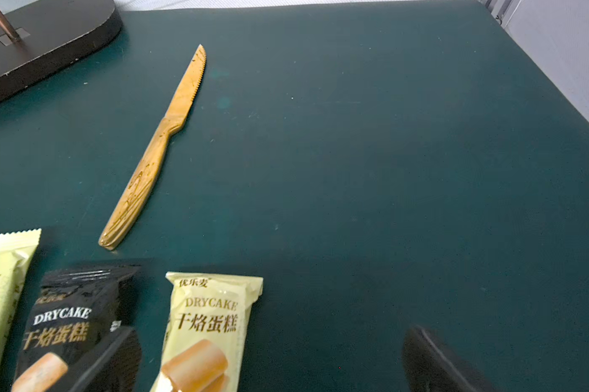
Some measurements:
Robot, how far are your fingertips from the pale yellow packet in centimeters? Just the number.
5.5
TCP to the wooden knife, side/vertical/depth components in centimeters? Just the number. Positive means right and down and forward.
-9.2, -1.1, 15.4
